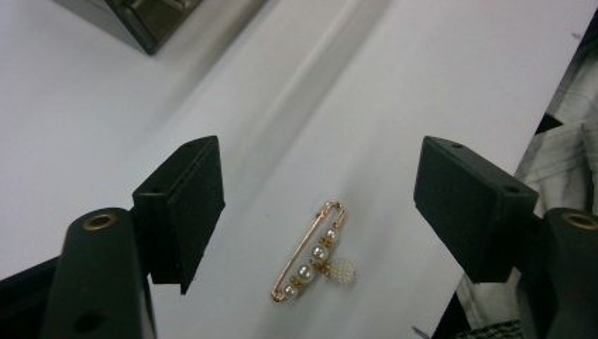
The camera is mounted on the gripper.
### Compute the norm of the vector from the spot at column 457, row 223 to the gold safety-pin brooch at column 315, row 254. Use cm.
It's about 8.2 cm.

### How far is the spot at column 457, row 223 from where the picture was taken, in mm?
It's 85 mm away.

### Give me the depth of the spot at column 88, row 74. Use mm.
The camera is 199 mm from the spot at column 88, row 74.

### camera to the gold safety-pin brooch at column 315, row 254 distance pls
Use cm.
About 15.3 cm.

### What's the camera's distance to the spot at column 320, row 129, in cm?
Looks like 17.6 cm.

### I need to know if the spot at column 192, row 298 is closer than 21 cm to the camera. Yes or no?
Yes.

